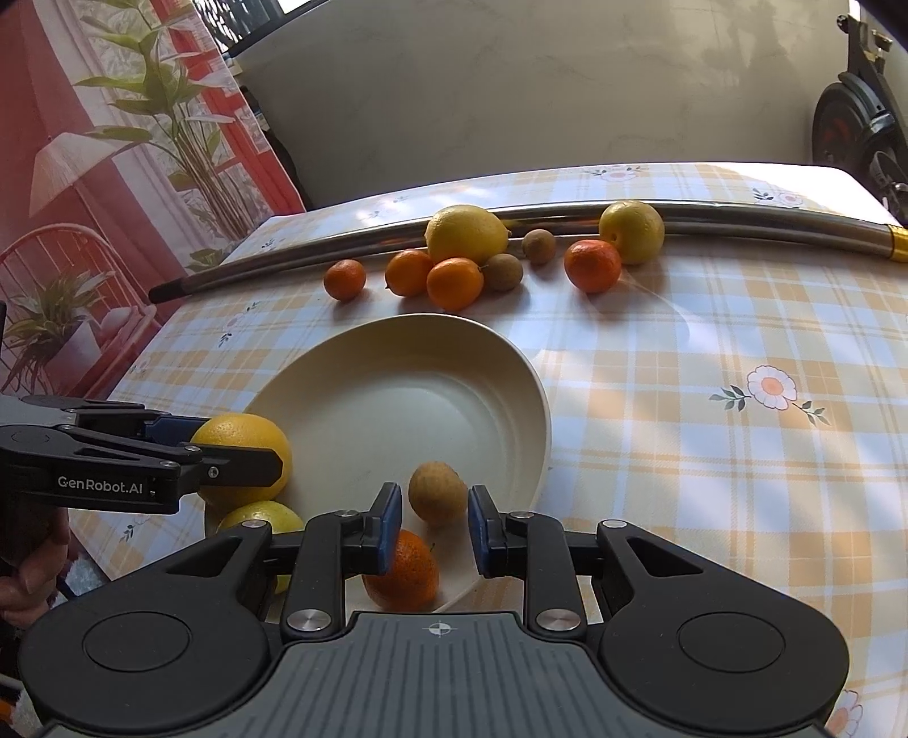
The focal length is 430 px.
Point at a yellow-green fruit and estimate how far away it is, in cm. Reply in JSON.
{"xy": [468, 231], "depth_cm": 29.0}
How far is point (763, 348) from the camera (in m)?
0.190
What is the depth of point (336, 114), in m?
1.355
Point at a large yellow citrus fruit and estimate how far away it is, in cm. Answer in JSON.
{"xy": [234, 429], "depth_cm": 20.1}
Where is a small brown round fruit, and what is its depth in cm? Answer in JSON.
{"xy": [503, 272], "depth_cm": 28.7}
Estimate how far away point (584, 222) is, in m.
0.299
